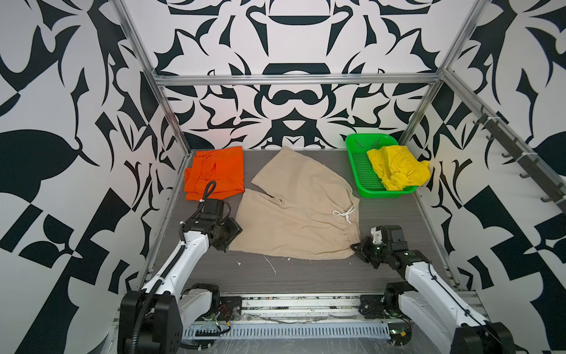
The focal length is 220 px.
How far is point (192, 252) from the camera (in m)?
0.521
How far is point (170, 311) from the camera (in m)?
0.401
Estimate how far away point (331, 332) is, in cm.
71.4
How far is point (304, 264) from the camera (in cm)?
85.4
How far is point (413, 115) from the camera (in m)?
1.117
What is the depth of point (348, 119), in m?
1.149
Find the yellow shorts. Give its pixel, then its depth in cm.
(398, 169), 100.5 cm
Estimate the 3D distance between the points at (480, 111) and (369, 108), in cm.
45.9
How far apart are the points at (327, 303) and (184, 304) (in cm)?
47.3
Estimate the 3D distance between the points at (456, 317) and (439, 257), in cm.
51.4
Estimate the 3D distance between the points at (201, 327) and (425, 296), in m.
0.666
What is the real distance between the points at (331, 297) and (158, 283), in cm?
58.7
